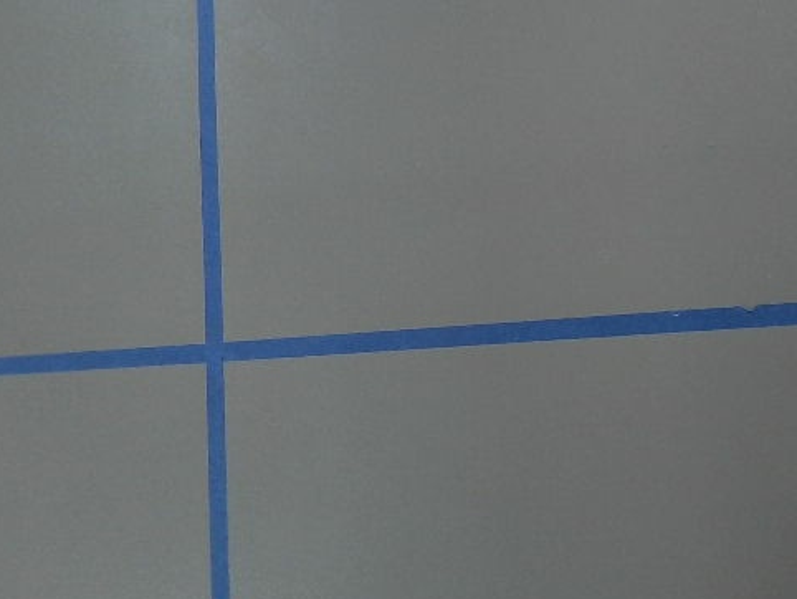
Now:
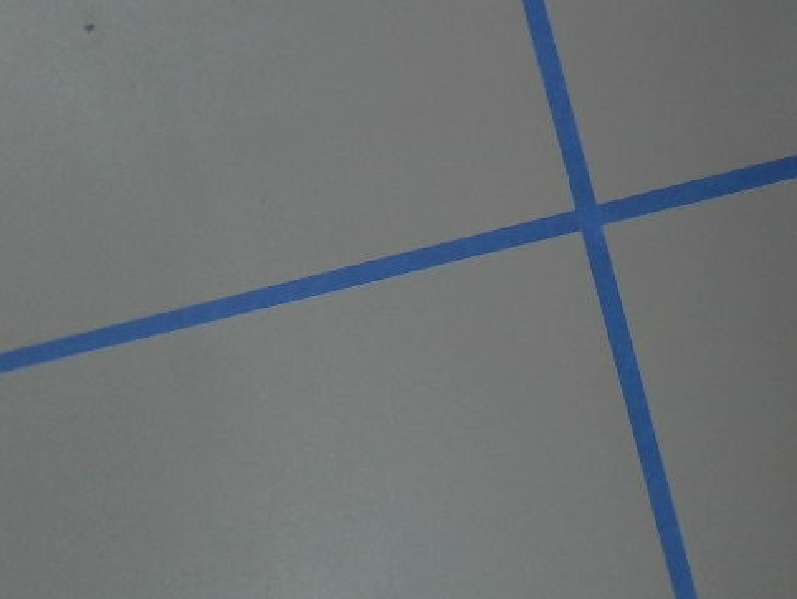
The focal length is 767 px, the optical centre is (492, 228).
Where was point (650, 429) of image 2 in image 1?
[226, 557]
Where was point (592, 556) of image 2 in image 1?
out of view
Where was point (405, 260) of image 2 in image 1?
[65, 359]
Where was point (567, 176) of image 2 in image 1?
[205, 312]
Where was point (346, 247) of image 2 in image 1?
[23, 337]
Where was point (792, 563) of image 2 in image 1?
out of view
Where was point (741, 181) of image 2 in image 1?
[341, 346]
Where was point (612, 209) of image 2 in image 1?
[235, 348]
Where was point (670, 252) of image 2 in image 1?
[273, 398]
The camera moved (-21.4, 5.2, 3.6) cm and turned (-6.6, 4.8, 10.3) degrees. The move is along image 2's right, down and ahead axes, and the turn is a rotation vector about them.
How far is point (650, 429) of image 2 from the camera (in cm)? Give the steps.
Same point in image 1: (226, 557)
Lens distortion: small
With the camera's turn undone = (226, 557) rotated by (6.6, -4.8, -10.3) degrees = (221, 512)
Disparity in x = 221 - 650 = -429 px
Pixels from centre = 221 - 492 = -271 px
Depth = (focal length · move right - pixels from centre · move ahead) / disparity = (767 · (-21.4) - (-271) · 3.6) / (-429) = (-16413.8 - (-975.6)) / (-429) = -15438.2 / (-429) = 36.0 cm
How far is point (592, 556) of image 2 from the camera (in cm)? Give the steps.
Same point in image 1: out of view, so can't triangulate
Depth ≈ 36.6 cm
